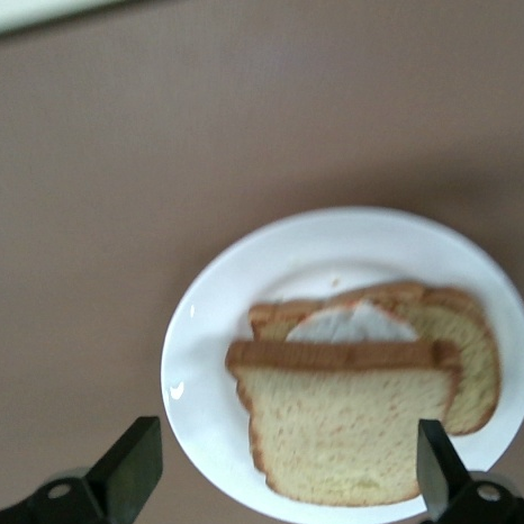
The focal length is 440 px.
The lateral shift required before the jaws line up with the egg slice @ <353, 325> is 3.0cm right.
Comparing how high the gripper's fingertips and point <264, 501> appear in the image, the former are higher.
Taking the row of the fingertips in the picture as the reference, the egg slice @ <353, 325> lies above it.
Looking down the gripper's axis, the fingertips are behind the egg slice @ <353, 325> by 9.0cm.
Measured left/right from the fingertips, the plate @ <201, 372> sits 6.2cm left.
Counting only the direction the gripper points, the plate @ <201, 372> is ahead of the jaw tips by 10.3cm.
